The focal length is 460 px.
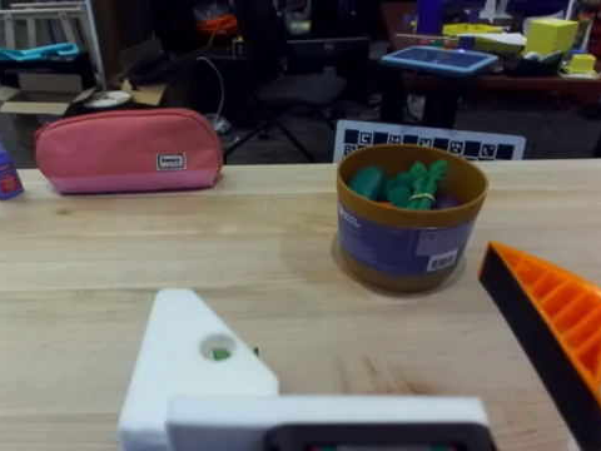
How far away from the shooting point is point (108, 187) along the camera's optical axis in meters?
0.59

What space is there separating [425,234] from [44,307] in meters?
0.36

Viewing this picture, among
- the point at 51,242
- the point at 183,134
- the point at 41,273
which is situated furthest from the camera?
the point at 183,134

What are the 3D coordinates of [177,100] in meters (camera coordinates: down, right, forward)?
(-0.920, -0.913, 3.328)

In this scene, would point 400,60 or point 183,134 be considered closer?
point 183,134

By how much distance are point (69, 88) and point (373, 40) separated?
2353mm

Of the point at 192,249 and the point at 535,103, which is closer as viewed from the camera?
the point at 192,249

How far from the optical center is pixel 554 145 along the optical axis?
312.0cm

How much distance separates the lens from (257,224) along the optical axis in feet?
1.78

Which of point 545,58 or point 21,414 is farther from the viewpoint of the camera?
point 545,58

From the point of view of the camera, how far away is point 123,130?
0.57 m

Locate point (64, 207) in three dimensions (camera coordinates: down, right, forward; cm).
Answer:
(-2.3, -30.3, 56.8)

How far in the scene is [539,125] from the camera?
343.6 centimetres

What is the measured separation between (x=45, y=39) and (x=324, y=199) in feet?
12.31

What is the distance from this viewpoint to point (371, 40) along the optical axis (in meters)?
3.60

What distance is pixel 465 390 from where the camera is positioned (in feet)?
1.16

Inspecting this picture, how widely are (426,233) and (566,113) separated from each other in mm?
3888

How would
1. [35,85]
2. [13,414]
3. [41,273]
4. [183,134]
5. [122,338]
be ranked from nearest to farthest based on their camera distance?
[13,414]
[122,338]
[41,273]
[183,134]
[35,85]

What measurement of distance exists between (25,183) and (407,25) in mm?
2066

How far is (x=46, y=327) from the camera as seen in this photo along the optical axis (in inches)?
15.55

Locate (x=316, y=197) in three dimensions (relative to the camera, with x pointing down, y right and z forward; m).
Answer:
(-0.037, 0.020, 0.599)

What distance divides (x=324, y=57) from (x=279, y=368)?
322.2 cm

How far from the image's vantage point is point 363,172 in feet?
1.57
